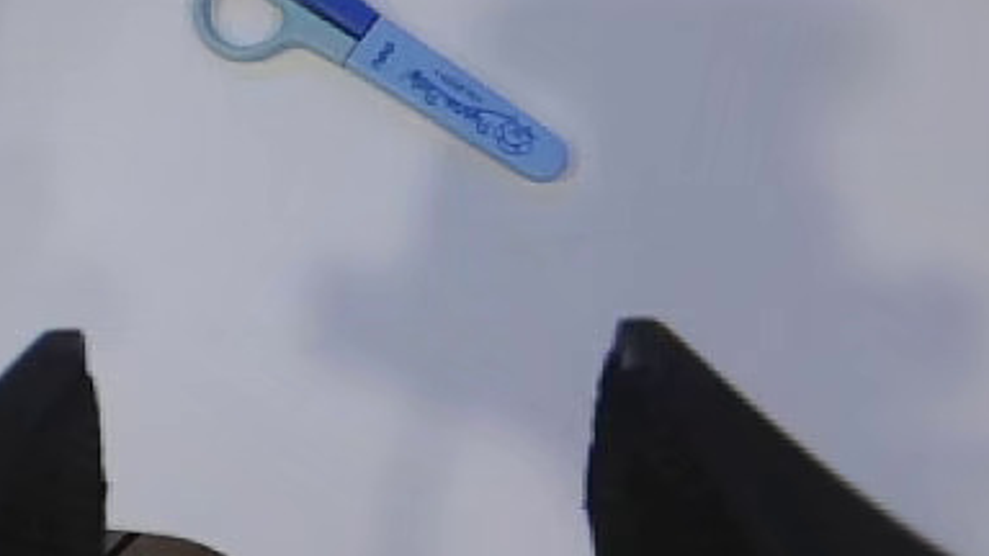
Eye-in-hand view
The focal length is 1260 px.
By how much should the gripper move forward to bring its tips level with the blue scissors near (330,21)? 24.6 centimetres
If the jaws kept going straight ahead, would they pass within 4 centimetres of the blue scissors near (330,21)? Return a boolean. false
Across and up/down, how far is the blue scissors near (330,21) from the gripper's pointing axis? right by 0.2 centimetres, down by 6.0 centimetres
